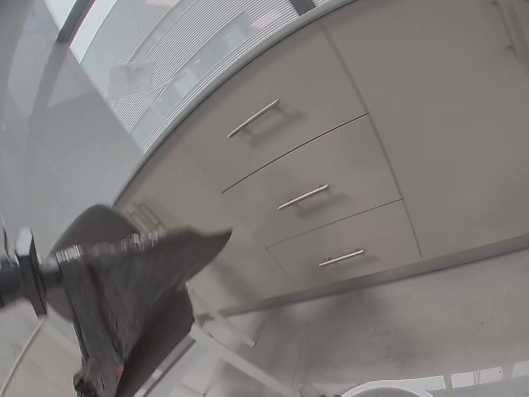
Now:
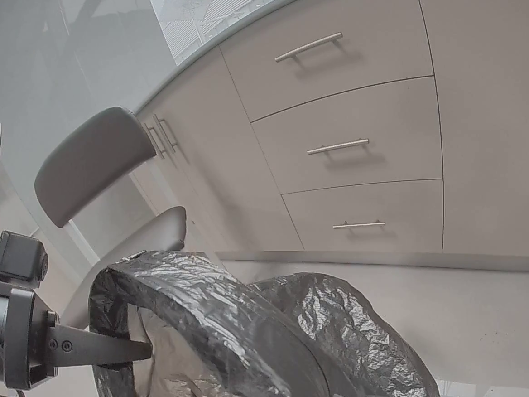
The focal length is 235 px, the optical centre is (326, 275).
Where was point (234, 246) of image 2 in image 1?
[235, 301]
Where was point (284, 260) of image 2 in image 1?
[285, 303]
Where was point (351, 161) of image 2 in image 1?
[318, 205]
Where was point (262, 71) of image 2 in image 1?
[219, 147]
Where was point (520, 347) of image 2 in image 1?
[516, 325]
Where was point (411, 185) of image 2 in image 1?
[376, 211]
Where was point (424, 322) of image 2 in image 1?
[424, 328]
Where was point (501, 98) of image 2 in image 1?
[432, 114]
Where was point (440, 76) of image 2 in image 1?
[373, 112]
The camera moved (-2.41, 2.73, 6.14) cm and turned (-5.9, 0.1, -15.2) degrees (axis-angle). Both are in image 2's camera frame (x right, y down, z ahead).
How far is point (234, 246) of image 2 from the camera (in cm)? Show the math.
Match in image 1: (235, 301)
Lens distortion: small
Corrected for the turn = (235, 301) rotated by (5.9, -0.1, 15.2) degrees = (234, 252)
Disparity in y = 252 - 246 = 6 px, too small to triangulate
Estimated depth ≈ 96.2 cm
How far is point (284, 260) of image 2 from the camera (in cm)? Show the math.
Match in image 1: (285, 303)
Lens distortion: small
Corrected for the turn = (285, 303) rotated by (5.9, -0.1, 15.2) degrees = (282, 267)
Disparity in y = 267 - 260 = 7 px, too small to triangulate
Estimated depth ≈ 101.7 cm
